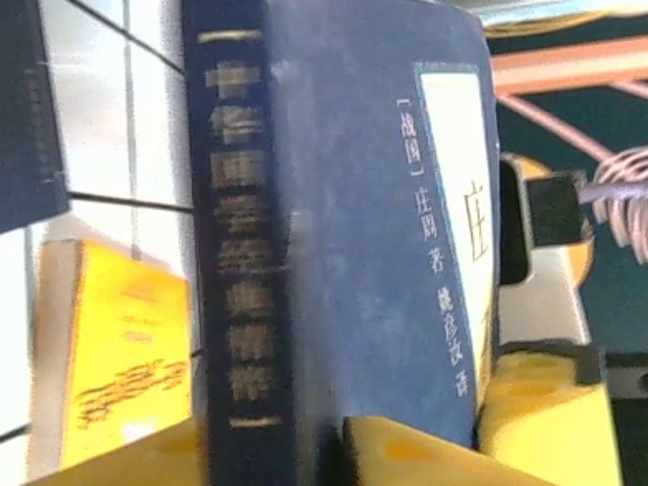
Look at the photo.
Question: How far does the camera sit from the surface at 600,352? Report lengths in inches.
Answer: 6.8

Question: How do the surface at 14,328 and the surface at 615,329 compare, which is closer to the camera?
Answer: surface at 14,328

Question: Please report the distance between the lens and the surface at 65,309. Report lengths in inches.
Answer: 10.9

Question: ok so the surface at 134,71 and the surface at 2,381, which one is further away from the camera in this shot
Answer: surface at 134,71

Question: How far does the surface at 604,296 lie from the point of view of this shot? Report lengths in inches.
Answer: 27.3

